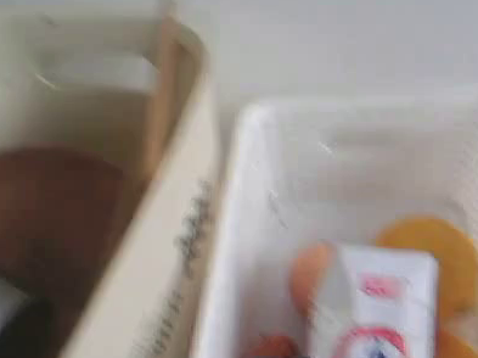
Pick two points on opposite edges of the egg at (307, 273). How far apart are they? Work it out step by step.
Real span: about 3.9 cm
Edges: (294, 305), (320, 243)
Span in the image = sqrt((320 - 294)^2 + (305 - 243)^2) = 67 px
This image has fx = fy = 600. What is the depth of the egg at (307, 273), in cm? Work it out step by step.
Depth = focal length * real span / span in the image = 600 * 3.9 / 67 = 34.9 cm
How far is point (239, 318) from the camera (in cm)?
31.4
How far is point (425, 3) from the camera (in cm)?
28.7
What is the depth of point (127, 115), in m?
0.385
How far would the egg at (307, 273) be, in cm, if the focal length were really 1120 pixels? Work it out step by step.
Depth = focal length * real span / span in the image = 1120 * 3.9 / 67 = 65.2 cm
